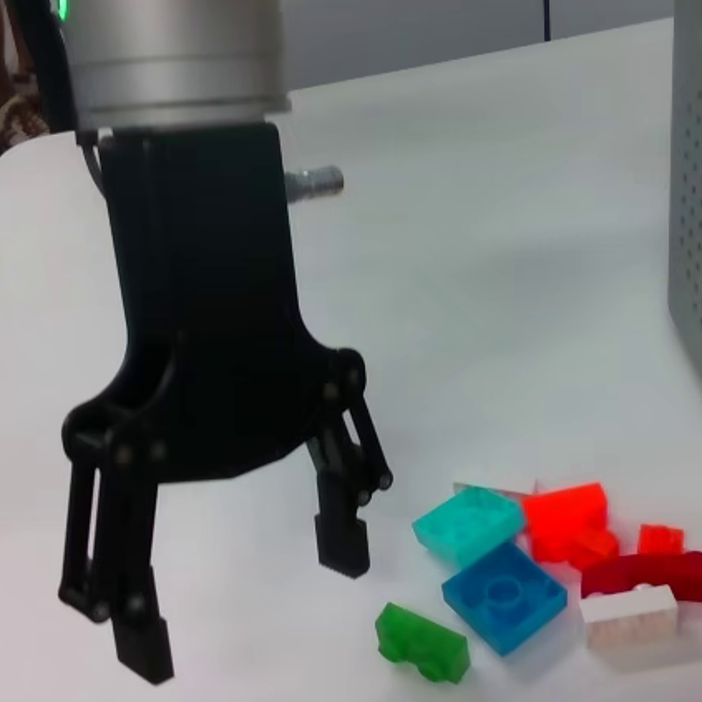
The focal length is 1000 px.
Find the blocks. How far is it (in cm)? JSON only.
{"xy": [536, 575], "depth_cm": 36.1}
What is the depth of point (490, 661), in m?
0.348
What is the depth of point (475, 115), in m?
0.663
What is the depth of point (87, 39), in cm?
26.4
